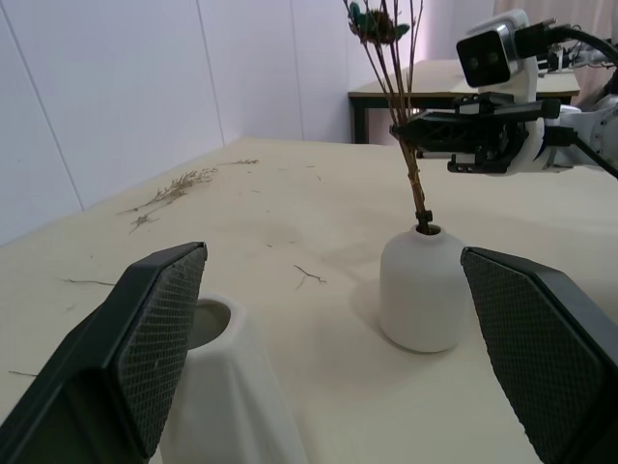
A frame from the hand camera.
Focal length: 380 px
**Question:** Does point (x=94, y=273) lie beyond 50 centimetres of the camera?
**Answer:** No.

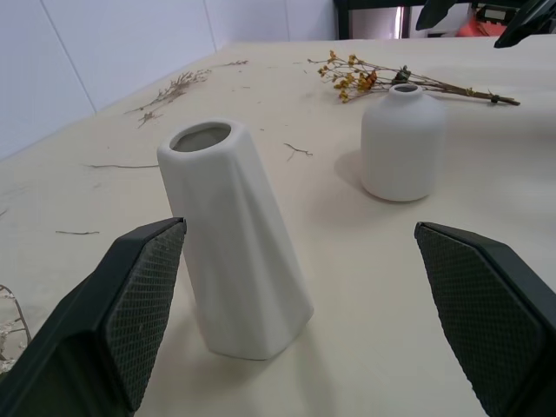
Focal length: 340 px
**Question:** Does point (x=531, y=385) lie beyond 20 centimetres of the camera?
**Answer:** No.

